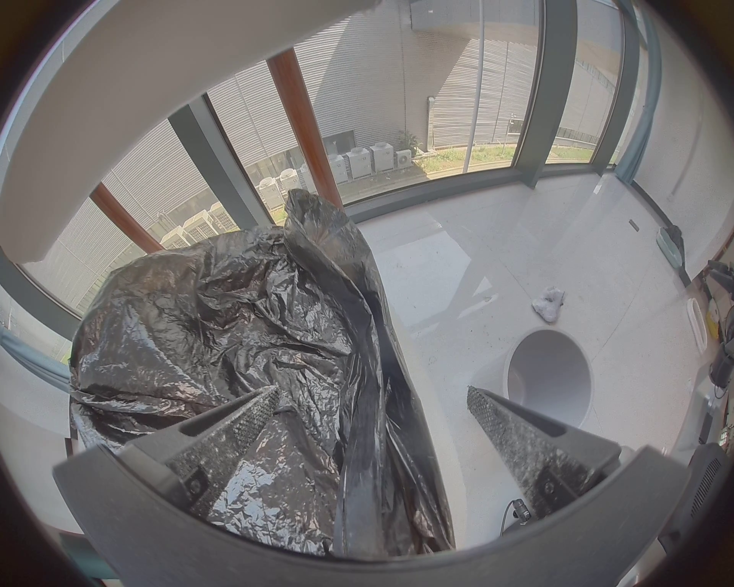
What distance is there between pixel [510, 324] and pixel [530, 161], in centimetres?
102.0 centimeters
distance from camera to pixel [368, 227], in centimetres?
81.0 centimeters
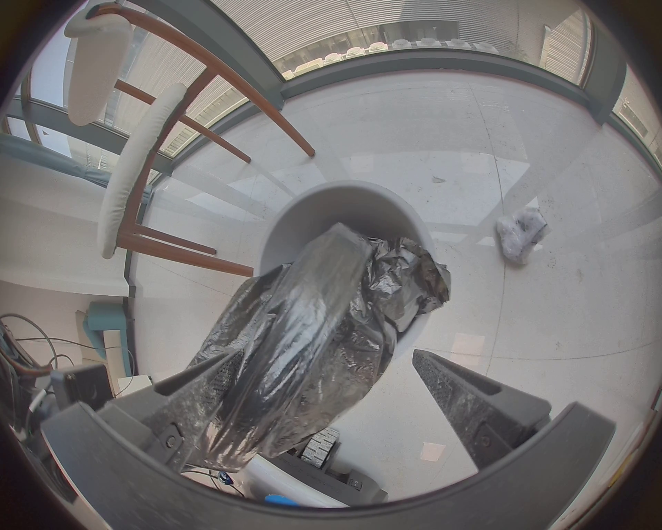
What distance is there between pixel [212, 238] and pixel [465, 315], in centimetres?
90.0 centimeters
distance from camera to pixel [289, 178], in centimetres?
54.9 centimeters
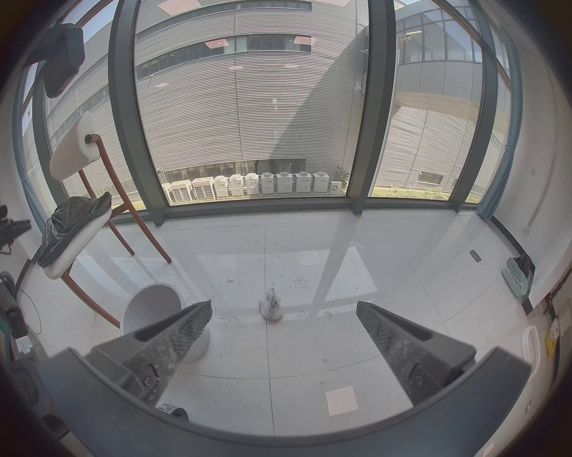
What distance is there between pixel [384, 155] and pixel [277, 145], in centimetres?
74.4 centimeters
distance from camera to pixel [237, 219], in centimetres?
94.9 centimeters
